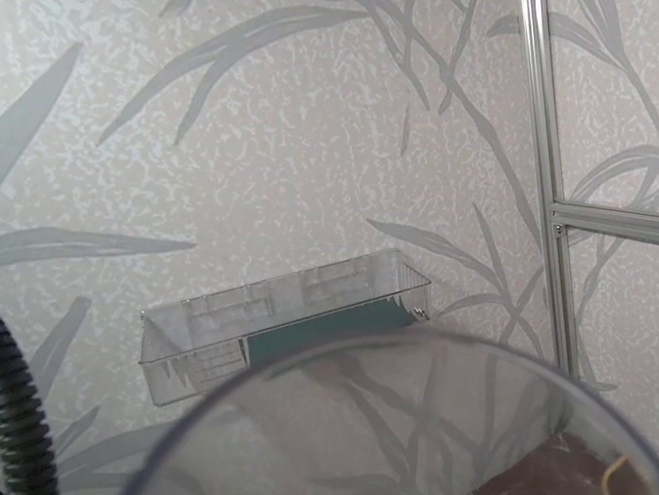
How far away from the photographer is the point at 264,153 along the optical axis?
2.281 feet

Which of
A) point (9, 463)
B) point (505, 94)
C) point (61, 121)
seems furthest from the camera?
point (505, 94)

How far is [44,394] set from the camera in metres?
0.68

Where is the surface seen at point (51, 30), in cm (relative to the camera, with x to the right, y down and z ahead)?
(-29.5, -22.6, 61.8)

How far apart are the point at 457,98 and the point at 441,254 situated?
0.24 metres

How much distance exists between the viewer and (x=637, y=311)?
69.9 centimetres

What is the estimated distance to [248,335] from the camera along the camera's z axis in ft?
2.34

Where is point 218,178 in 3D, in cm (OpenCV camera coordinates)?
(-13.5, -8.4, 68.6)

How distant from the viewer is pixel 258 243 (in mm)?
712

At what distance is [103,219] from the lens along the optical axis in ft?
2.17

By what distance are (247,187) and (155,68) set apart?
169 millimetres

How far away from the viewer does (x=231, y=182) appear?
0.69 metres

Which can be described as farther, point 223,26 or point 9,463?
point 223,26

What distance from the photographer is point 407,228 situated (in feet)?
2.52

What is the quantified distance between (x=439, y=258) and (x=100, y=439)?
1.681 feet

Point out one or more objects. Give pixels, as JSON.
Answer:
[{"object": "bowl", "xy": [396, 480]}]

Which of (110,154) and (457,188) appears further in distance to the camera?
(457,188)

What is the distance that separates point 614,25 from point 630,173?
200 millimetres
